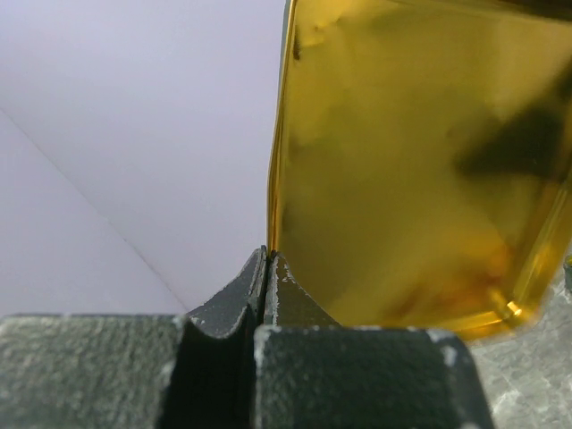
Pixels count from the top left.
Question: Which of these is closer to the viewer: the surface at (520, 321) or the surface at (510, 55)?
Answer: surface at (510, 55)

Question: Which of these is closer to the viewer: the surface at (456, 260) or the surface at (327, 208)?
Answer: surface at (327, 208)

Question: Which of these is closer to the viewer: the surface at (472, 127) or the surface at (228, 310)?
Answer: surface at (228, 310)

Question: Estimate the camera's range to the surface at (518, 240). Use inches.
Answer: 8.0

